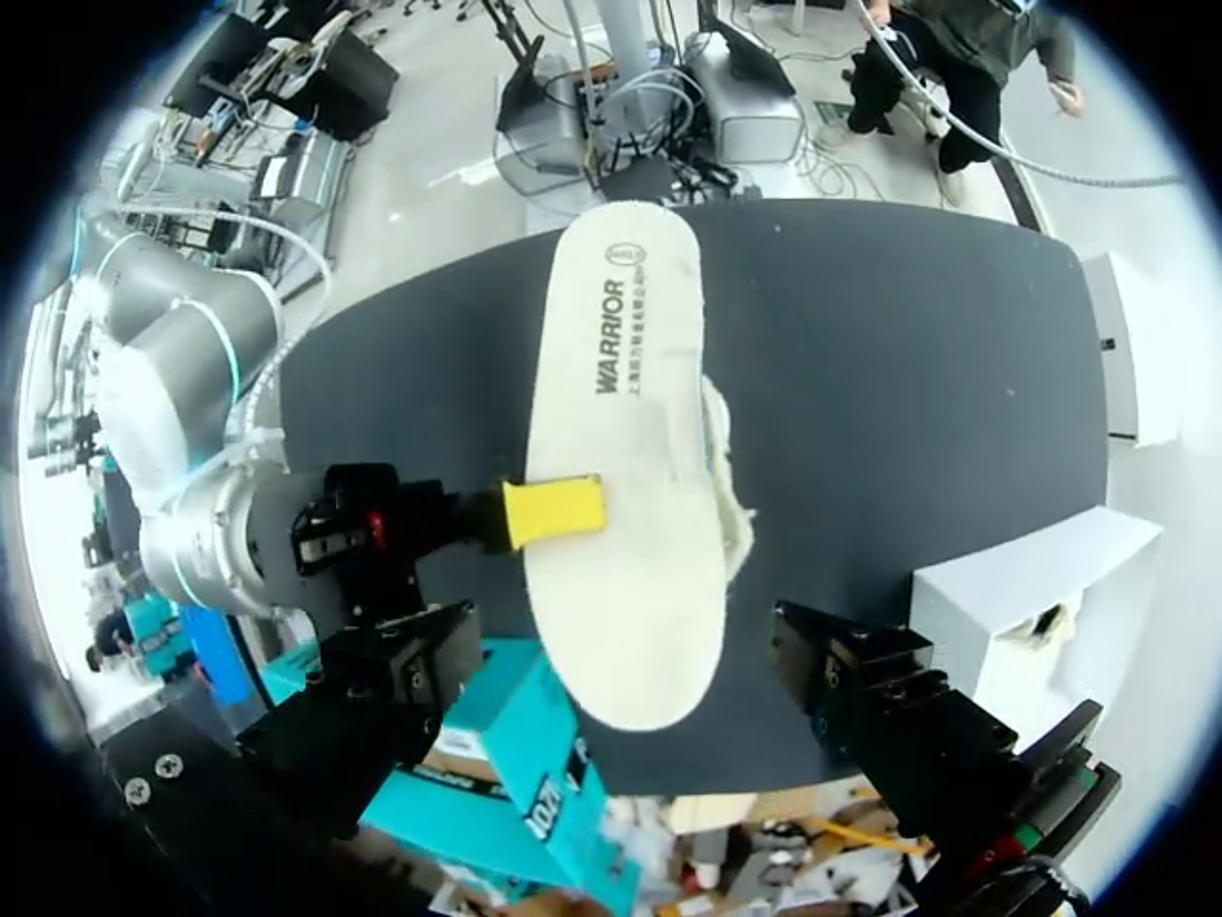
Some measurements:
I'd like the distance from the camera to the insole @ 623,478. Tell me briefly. Somewhere near 16.1 cm.
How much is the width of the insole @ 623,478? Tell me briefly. Somewhere near 7.4 cm.
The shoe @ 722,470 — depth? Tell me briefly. Looks like 28.0 cm.
